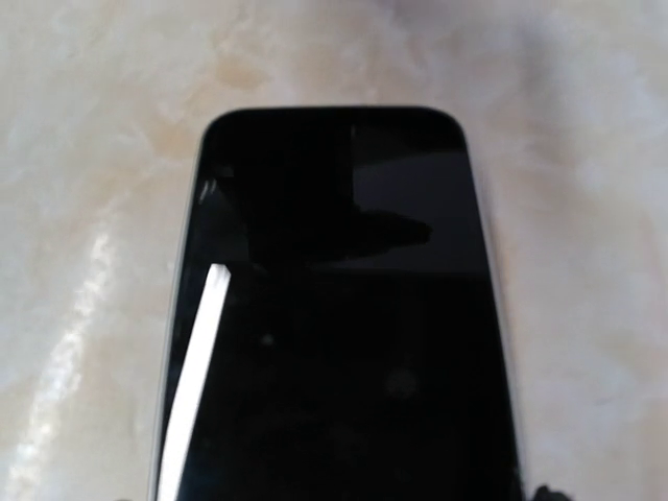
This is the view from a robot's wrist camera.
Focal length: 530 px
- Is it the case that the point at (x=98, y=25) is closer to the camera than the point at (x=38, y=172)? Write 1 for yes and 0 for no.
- 0
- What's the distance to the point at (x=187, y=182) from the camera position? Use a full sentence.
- The point at (x=187, y=182) appears at a camera distance of 16 centimetres.
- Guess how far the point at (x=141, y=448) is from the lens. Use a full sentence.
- The point at (x=141, y=448) lies at roughly 12 centimetres from the camera.
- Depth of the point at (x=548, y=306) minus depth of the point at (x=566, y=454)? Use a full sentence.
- The additional distance from the camera to the point at (x=548, y=306), beyond the point at (x=566, y=454), is 2 centimetres.
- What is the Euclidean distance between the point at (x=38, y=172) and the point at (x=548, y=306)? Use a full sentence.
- The segment joining the point at (x=38, y=172) and the point at (x=548, y=306) has a length of 17 centimetres.
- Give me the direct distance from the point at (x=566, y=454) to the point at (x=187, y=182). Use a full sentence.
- Going straight from the point at (x=566, y=454) to the point at (x=187, y=182) covers 14 centimetres.
